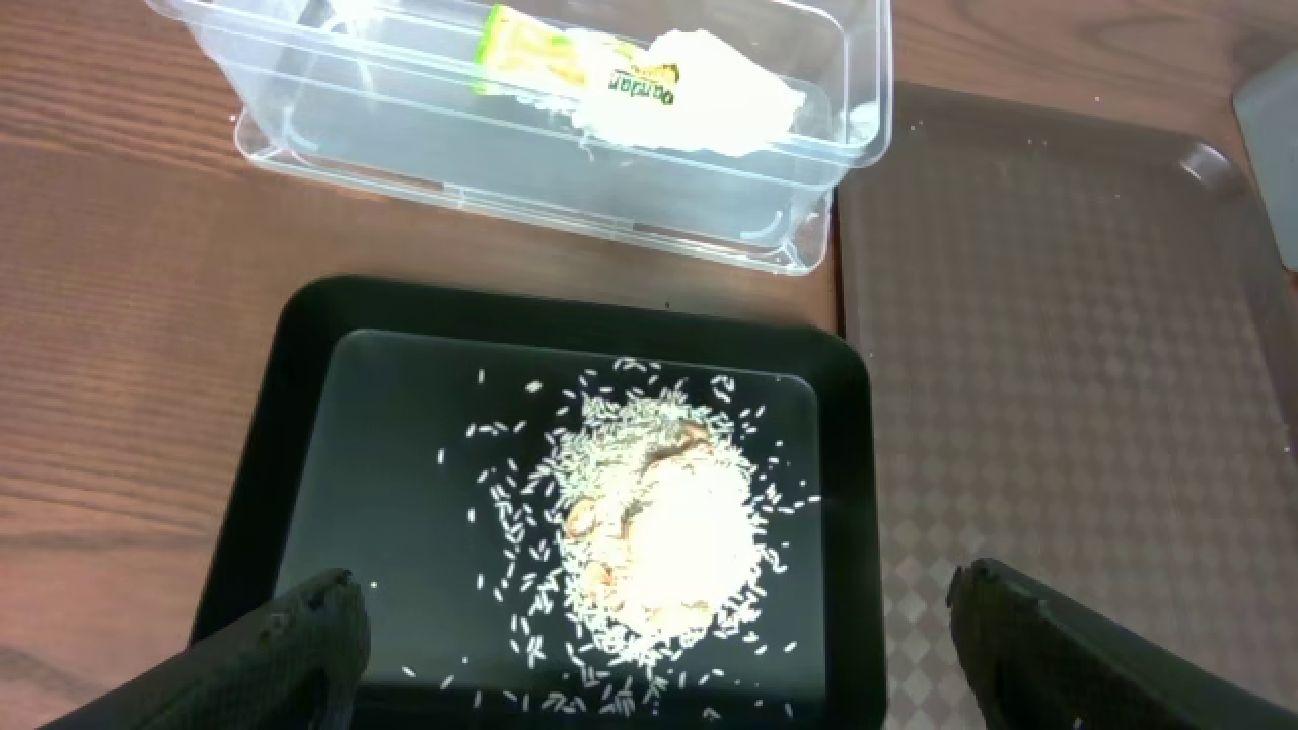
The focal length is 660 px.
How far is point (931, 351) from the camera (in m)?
0.373
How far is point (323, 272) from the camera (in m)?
0.337
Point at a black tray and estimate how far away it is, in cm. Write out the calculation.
Pixel: (349, 499)
Edges: (230, 502), (875, 502)
Apparent size = 875 - 230 = 645 px
Actual size ~ 27.8 cm
Depth = focal length * actual size / apparent size = 660 * 27.8 / 645 = 28.4 cm
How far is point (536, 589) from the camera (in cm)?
29.8
